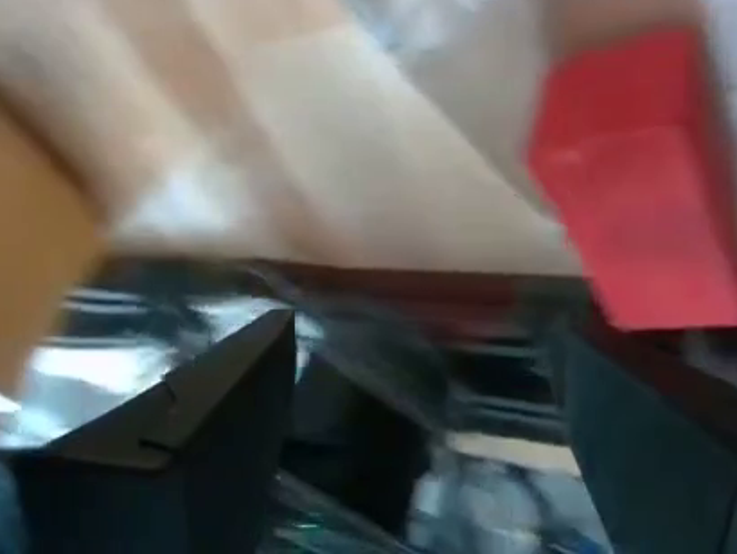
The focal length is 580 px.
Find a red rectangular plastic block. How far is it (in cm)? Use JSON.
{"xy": [639, 177], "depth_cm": 11.2}
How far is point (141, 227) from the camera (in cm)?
27.8
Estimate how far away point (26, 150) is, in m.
0.220
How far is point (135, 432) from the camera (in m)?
0.062
